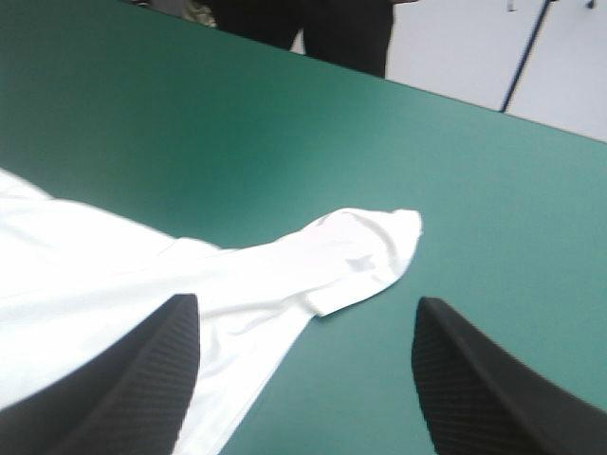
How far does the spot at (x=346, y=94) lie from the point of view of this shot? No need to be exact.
About 0.57 m.
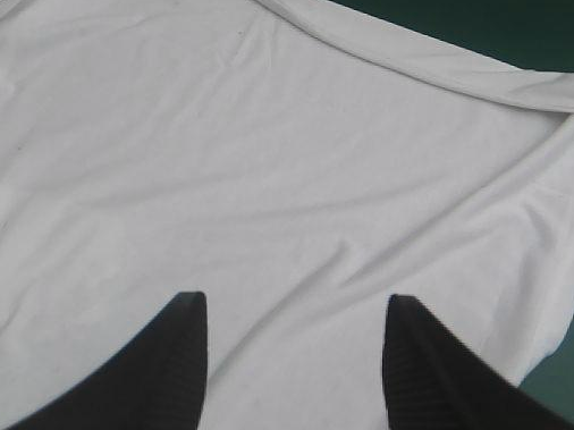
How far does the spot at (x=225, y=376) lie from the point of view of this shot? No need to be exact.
About 0.39 m.
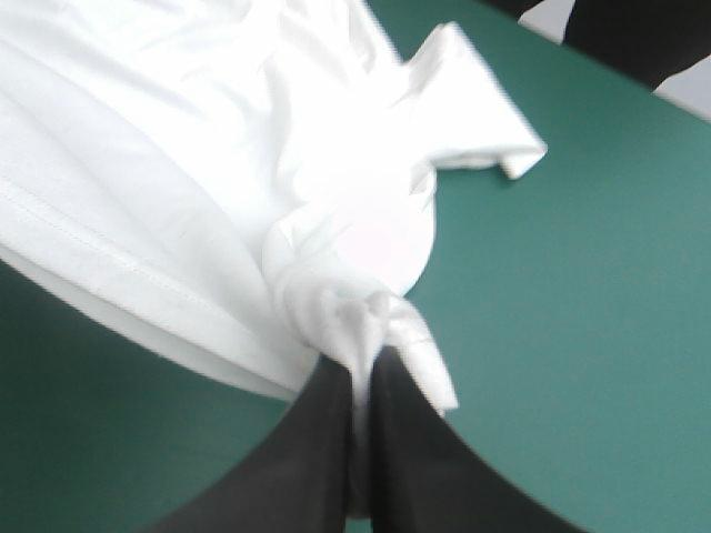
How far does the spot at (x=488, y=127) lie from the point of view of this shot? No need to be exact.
About 0.40 m.
